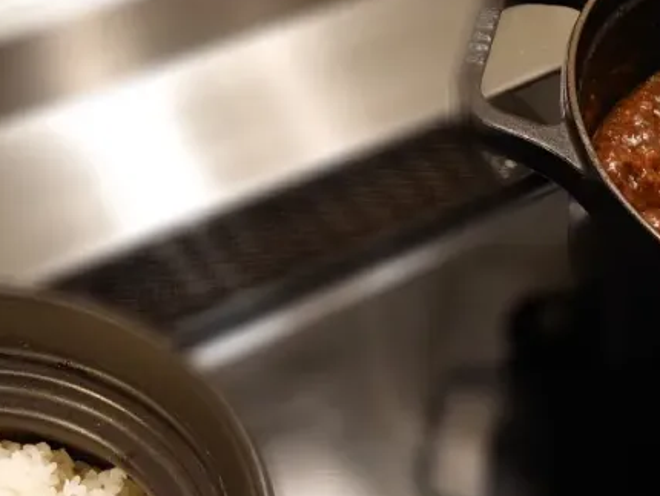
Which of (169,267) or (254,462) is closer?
(254,462)

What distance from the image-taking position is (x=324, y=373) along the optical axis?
0.69 metres

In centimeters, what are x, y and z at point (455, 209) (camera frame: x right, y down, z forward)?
(8, -2, 76)

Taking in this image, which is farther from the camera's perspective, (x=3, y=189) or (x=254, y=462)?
(x=3, y=189)

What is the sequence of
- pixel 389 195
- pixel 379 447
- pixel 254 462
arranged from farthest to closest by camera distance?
pixel 389 195
pixel 379 447
pixel 254 462

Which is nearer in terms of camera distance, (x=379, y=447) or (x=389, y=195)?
(x=379, y=447)

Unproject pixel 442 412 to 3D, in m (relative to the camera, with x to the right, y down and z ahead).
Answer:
(0.06, 0.09, 0.67)

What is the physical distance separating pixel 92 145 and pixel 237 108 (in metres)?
0.10

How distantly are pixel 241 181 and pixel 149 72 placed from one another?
0.10 meters

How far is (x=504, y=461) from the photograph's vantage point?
653 millimetres

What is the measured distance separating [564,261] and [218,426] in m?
0.31

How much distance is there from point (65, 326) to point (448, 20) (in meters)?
0.43

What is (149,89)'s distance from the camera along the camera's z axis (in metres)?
0.82

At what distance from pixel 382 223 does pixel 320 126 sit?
9cm

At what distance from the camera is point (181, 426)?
1.68ft

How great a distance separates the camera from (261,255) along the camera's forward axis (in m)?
0.74

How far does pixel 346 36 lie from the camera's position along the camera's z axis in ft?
2.79

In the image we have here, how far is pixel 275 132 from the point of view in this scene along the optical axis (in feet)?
2.64

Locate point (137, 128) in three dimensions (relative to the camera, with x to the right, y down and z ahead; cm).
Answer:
(-12, -8, 80)

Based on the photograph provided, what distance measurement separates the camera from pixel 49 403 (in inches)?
21.6

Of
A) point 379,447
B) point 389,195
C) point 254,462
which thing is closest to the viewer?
point 254,462

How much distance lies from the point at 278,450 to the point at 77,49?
30 cm

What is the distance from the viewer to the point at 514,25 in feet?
2.60
